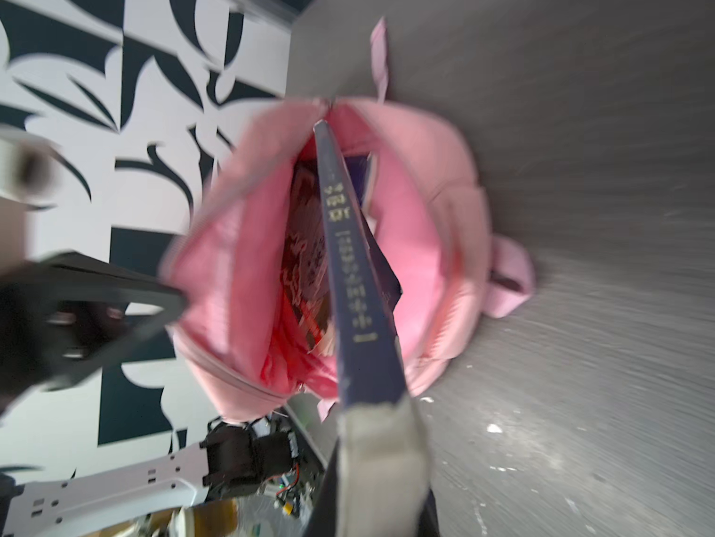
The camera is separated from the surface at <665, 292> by 6.9 inches.
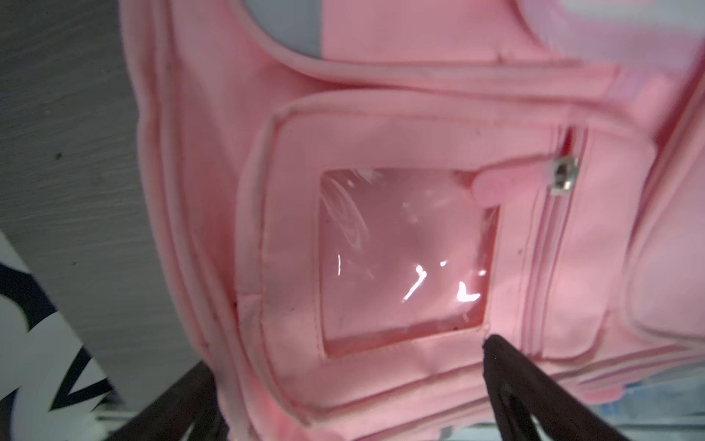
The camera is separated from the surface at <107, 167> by 8.1 inches.
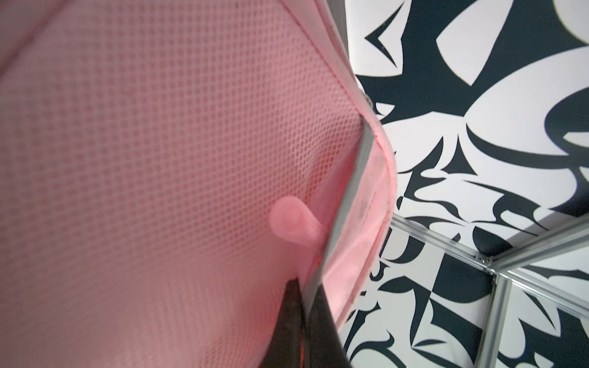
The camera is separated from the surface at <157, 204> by 2.4 inches.
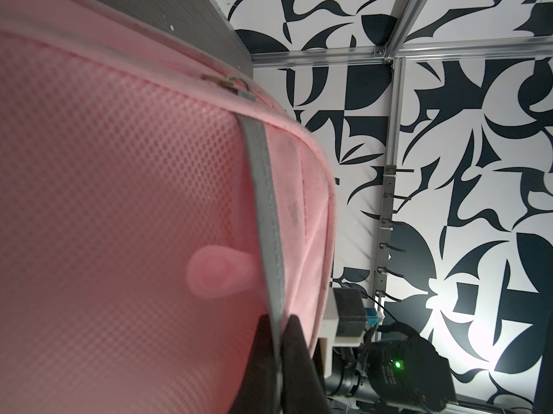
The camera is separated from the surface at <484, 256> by 28.7 inches.
